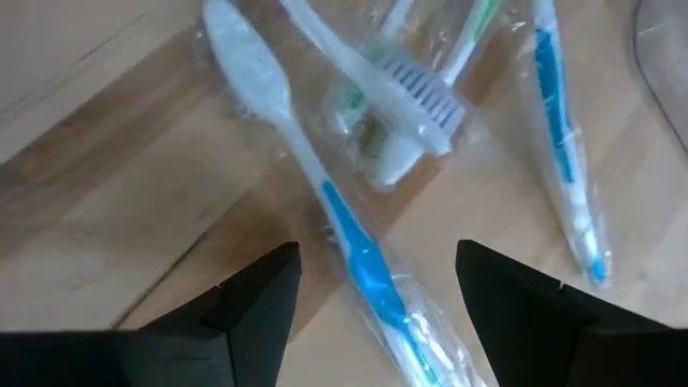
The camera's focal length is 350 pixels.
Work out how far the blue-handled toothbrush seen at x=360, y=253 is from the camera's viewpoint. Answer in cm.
10.4 cm

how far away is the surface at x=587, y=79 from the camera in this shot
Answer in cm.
16.2 cm

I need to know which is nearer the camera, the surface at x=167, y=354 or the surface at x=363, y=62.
the surface at x=167, y=354

